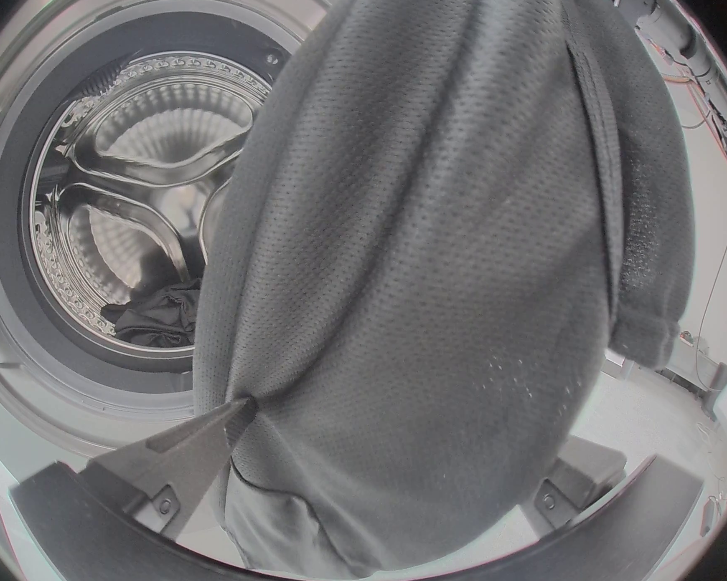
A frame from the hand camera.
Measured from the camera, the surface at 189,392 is 6 inches away.
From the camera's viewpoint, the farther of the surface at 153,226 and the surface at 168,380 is the surface at 153,226.
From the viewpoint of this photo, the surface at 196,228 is 12 inches away.
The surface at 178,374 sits 6 inches from the camera.
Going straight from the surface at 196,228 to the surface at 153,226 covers 3 inches.
